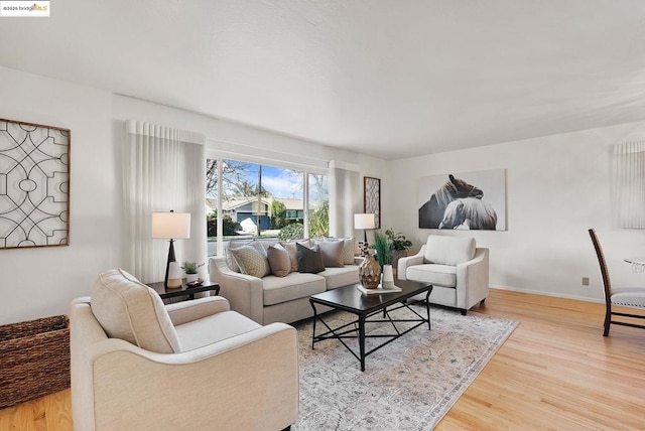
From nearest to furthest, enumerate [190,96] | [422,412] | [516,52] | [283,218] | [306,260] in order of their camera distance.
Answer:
[422,412] → [516,52] → [190,96] → [306,260] → [283,218]

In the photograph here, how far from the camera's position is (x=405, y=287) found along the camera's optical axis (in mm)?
2939

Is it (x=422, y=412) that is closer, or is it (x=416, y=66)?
(x=422, y=412)

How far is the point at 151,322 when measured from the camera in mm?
1225

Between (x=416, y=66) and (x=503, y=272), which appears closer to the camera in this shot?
(x=416, y=66)

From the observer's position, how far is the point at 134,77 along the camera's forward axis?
8.14 feet

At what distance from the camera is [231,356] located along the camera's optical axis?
4.25 ft

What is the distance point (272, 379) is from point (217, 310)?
3.29 ft

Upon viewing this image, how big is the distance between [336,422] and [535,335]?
7.66 feet

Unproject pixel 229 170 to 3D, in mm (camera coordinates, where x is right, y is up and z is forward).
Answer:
(-1216, 585, 3879)

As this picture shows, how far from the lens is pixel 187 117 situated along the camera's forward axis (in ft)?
11.0

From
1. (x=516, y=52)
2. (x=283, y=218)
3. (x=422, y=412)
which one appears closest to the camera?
(x=422, y=412)

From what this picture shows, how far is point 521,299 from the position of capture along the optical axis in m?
4.18

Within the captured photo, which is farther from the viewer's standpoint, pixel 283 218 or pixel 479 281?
pixel 283 218

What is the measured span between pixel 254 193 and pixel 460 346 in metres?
3.01

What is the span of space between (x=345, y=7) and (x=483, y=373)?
104 inches

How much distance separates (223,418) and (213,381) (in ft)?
0.58

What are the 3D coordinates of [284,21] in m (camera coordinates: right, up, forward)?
(-0.22, 1.15, 1.76)

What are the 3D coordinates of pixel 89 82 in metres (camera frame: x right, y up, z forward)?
(-2.03, 1.16, 2.58)

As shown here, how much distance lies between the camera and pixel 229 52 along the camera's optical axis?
2.11 metres

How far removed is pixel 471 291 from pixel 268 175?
3.04 meters

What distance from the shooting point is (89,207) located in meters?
2.68

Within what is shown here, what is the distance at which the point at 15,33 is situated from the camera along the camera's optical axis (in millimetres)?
1881
